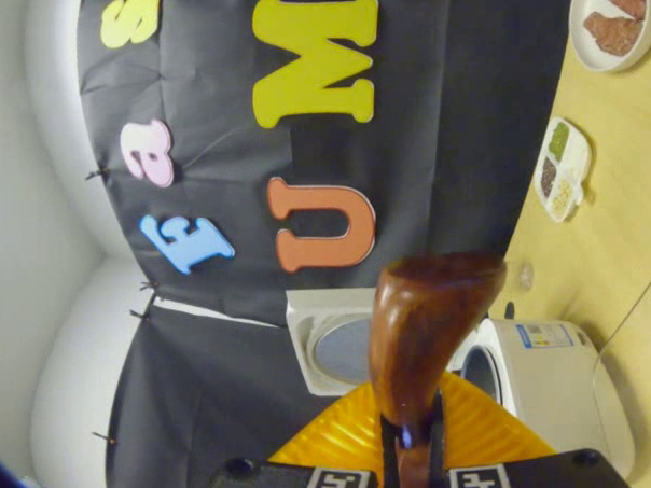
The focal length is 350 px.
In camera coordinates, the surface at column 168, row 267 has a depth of 1117 mm.
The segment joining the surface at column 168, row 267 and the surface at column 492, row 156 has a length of 1064 mm.
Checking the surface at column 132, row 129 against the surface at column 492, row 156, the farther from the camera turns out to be the surface at column 132, row 129.
